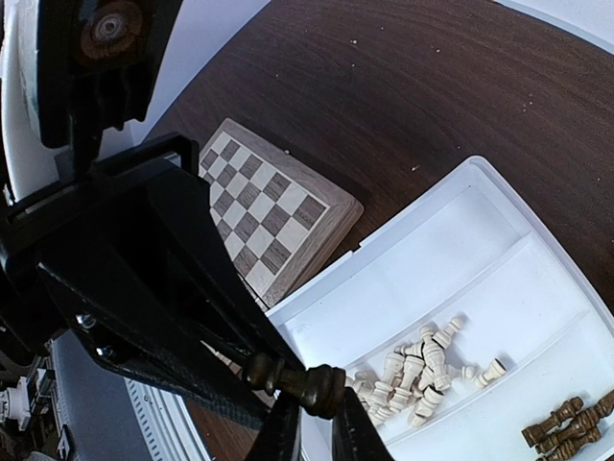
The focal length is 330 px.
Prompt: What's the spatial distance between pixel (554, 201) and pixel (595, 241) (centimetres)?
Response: roughly 5.5 cm

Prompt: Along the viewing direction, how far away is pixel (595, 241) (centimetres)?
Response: The camera is 21.0 cm from pixel (595, 241).

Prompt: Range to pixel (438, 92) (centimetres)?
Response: Close to 33.8 cm.

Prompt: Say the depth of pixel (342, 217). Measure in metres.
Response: The depth is 0.322 m.

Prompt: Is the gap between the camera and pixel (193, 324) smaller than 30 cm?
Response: yes

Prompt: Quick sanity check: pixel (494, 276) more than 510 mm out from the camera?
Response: no

